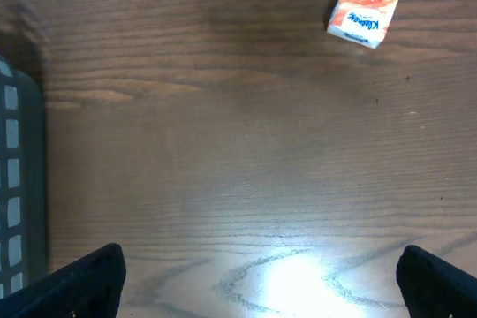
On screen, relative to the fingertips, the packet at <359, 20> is higher.
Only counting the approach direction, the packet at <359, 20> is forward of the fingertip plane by 9 inches.
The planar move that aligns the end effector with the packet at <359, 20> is 4 inches to the right and 3 inches up.
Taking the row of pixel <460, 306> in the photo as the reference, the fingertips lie above it.
